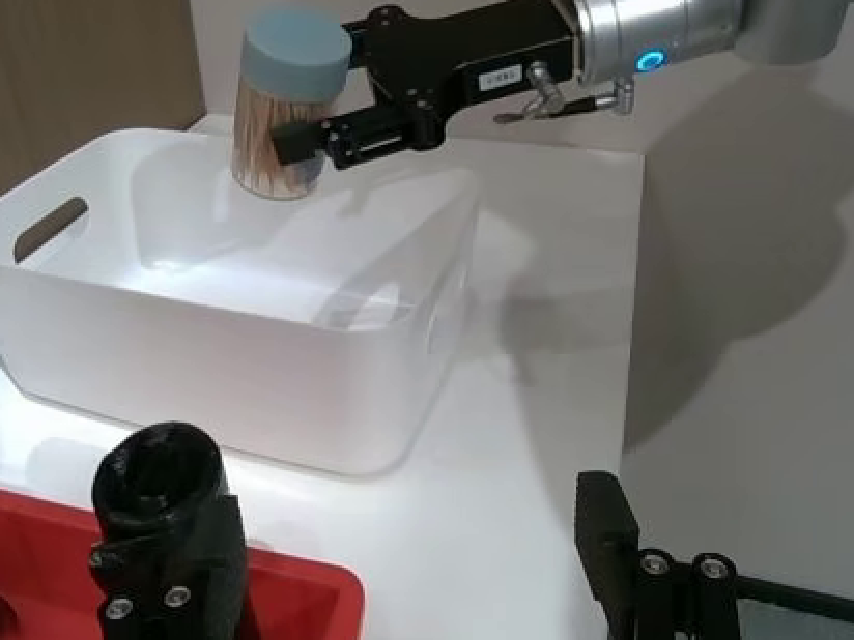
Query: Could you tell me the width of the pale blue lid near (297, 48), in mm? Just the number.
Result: 49
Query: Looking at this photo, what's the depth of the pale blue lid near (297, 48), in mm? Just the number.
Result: 369
